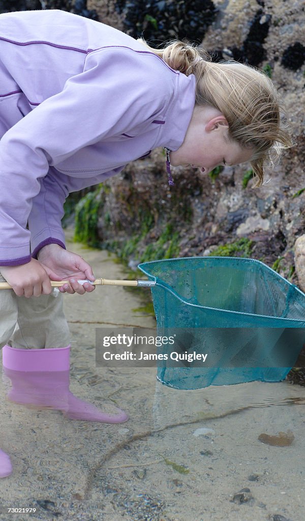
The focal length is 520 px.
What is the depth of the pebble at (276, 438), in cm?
221.9
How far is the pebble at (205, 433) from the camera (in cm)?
227.0
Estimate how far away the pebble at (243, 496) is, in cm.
185.5
